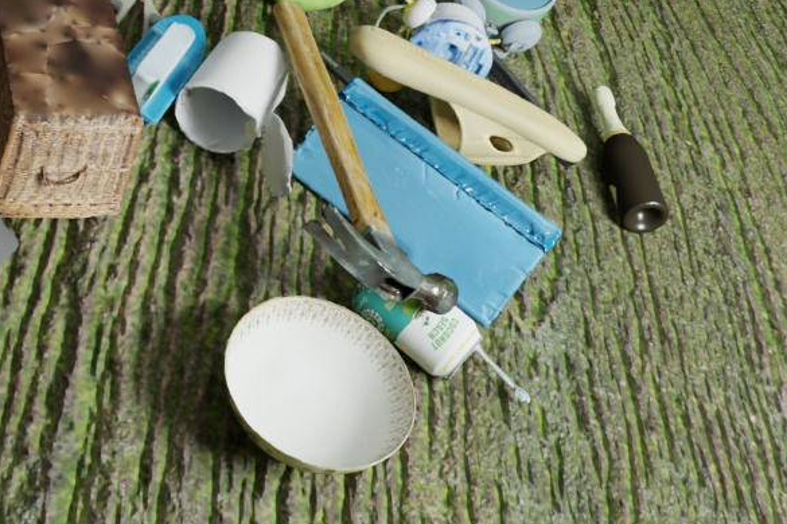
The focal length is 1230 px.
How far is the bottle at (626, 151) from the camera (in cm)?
126.4
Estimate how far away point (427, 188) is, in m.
1.065
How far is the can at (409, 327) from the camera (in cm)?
99.3
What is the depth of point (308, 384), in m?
0.860
